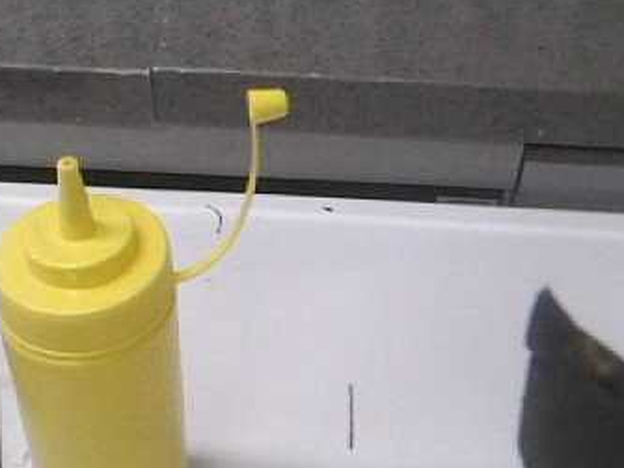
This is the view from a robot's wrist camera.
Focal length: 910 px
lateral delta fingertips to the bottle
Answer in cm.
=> About 5.2 cm left, I think.
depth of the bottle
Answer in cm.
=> Its depth is about 29.0 cm.
